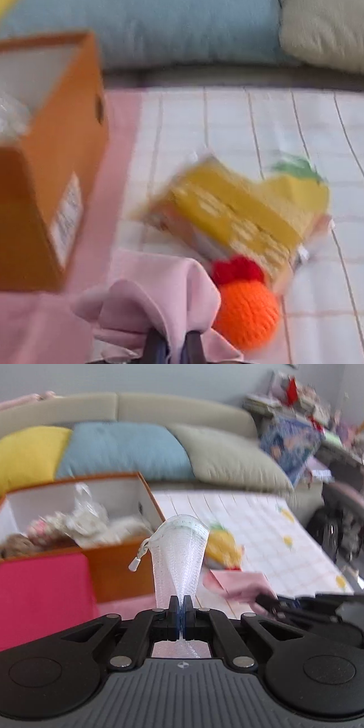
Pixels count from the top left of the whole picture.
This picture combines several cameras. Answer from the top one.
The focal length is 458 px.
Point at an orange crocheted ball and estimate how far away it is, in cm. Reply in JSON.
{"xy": [246, 311], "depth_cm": 24.8}
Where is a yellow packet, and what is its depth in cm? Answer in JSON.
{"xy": [237, 214], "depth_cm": 29.8}
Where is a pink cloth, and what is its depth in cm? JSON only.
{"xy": [158, 306], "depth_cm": 13.7}
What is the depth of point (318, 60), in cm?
52.7
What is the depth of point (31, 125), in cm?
24.5
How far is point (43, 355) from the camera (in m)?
0.267
